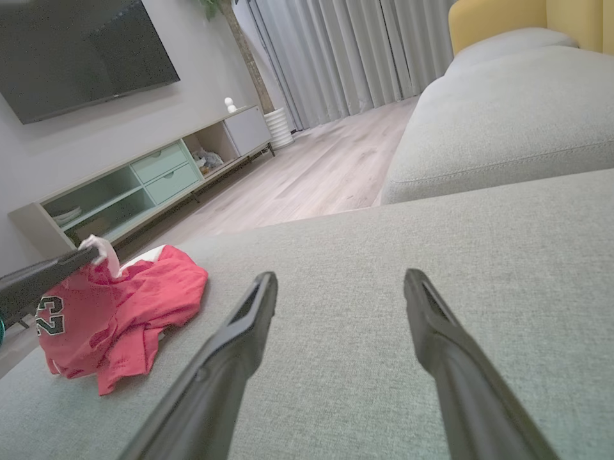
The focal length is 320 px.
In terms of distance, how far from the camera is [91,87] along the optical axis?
7.101 ft

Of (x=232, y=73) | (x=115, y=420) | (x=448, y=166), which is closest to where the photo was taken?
(x=115, y=420)

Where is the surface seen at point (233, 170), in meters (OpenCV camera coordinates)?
(-0.748, -0.607, 3.380)

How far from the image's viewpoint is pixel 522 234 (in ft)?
0.759

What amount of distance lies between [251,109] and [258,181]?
837 millimetres

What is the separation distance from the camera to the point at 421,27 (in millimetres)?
3019

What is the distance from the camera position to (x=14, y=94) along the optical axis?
181.8cm

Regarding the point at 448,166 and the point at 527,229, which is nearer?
the point at 527,229

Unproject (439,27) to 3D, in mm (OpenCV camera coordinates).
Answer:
(1231, -1893, 2947)

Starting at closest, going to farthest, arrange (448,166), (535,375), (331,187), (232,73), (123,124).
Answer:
1. (535,375)
2. (448,166)
3. (331,187)
4. (123,124)
5. (232,73)

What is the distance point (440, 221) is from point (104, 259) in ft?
1.104

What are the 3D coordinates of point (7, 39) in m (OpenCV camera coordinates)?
(-1.604, -1.023, 1.813)

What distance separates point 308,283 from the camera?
289mm

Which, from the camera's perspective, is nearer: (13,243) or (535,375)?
(535,375)

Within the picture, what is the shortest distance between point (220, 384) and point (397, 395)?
11.9cm

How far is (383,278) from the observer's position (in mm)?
251

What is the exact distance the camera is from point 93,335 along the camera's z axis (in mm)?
287

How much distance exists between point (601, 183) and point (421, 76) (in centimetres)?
344.2

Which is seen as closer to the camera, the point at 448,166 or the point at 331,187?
the point at 448,166

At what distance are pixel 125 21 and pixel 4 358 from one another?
2262 mm

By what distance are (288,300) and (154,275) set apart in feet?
0.575

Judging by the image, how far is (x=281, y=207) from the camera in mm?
1768

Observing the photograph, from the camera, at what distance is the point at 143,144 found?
2514 mm
